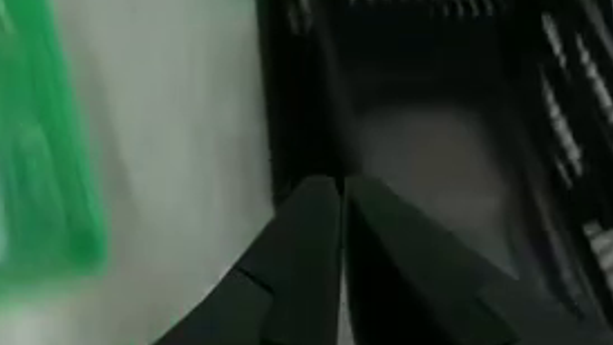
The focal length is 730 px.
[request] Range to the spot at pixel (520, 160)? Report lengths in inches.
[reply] 13.0 inches
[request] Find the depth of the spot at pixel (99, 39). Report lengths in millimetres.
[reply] 297 millimetres
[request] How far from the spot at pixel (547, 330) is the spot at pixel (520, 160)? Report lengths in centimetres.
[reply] 27.6 centimetres
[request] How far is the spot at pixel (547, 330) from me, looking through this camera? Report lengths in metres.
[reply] 0.065 metres
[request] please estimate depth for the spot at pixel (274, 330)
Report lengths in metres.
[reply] 0.064 metres
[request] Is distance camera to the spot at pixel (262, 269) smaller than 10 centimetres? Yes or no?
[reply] yes
